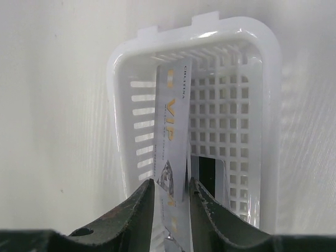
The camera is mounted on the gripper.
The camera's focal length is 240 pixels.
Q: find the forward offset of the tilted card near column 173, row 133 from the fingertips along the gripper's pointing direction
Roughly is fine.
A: 2 centimeters
